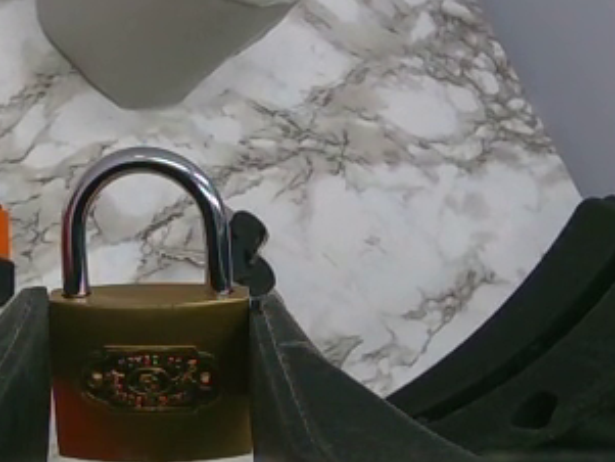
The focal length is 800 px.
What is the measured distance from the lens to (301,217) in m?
0.475

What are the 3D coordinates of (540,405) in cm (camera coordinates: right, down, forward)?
(4.3, 3.3, 15.8)

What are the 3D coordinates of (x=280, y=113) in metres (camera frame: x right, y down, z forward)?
(-0.018, -0.073, 0.497)

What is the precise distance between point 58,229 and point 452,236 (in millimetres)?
284

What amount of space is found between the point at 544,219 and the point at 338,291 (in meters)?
0.231

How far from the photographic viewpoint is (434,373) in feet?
0.588

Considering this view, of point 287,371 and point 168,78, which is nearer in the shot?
point 287,371

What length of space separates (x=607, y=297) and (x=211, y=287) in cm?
7.6

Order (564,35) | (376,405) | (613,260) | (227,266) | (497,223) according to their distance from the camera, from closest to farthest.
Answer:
(376,405) → (227,266) → (613,260) → (497,223) → (564,35)

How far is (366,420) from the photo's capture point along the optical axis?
0.091 meters

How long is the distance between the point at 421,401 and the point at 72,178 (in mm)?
261

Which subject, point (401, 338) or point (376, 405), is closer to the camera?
point (376, 405)

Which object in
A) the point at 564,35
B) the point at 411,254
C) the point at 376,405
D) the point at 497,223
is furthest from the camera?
the point at 564,35

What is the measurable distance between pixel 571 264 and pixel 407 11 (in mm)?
483

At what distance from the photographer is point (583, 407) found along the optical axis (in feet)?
0.488

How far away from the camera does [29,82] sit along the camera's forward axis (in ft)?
1.276

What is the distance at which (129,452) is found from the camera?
0.480 ft

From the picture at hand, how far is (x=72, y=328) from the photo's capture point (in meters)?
0.138

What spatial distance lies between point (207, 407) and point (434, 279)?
39.6 cm

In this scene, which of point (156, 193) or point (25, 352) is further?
point (156, 193)

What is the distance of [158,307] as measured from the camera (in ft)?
0.452

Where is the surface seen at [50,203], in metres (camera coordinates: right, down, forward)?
(-0.124, -0.013, 0.373)

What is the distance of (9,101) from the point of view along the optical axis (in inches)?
14.88
